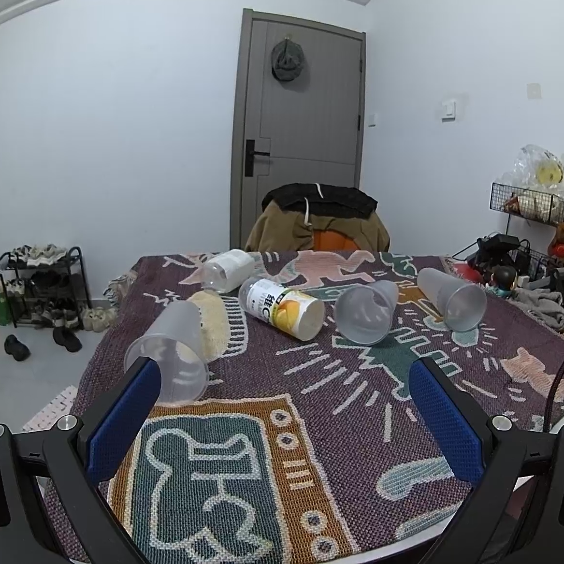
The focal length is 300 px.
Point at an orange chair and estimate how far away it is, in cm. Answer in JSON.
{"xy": [335, 242], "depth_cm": 130.0}
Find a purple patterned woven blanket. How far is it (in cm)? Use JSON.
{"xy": [358, 419], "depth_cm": 27.7}
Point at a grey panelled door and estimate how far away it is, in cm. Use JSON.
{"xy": [305, 129], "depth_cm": 179.1}
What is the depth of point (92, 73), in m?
1.266
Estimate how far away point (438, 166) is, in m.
1.244
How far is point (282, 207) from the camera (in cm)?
124.5
